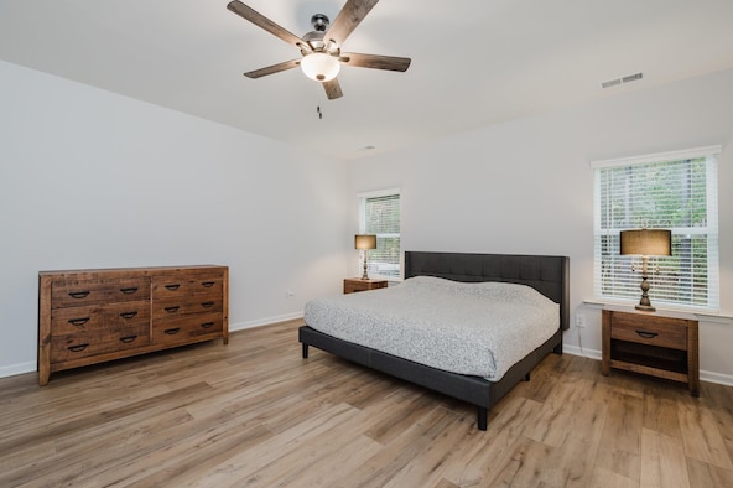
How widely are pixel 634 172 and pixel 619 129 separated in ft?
1.49

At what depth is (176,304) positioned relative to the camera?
3278 mm

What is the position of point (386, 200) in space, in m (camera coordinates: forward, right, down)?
(5.32, 0.32, -0.72)

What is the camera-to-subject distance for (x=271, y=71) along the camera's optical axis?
7.28 feet

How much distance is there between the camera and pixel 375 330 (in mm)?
2664

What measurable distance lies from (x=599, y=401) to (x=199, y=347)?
3763 mm

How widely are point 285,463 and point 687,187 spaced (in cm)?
389

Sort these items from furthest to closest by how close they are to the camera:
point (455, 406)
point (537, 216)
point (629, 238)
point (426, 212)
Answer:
1. point (426, 212)
2. point (537, 216)
3. point (629, 238)
4. point (455, 406)

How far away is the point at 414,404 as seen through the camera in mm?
2393

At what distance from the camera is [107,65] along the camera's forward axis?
8.82ft

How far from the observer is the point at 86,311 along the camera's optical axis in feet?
8.89

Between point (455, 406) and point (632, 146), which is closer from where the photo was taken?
point (455, 406)

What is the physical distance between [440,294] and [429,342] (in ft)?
4.50

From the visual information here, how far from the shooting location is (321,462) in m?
1.73

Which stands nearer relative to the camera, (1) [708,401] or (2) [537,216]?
(1) [708,401]

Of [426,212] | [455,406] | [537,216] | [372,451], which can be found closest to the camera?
[372,451]

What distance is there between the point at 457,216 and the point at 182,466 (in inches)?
151

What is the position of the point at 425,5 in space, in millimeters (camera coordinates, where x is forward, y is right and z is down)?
(2043, 363, -1486)

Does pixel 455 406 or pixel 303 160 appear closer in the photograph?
pixel 455 406

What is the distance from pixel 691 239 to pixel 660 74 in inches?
57.4

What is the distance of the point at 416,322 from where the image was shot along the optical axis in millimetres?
2474

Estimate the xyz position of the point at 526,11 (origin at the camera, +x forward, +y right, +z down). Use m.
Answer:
(2.12, 1.02, -1.48)

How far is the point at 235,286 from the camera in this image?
4212 millimetres
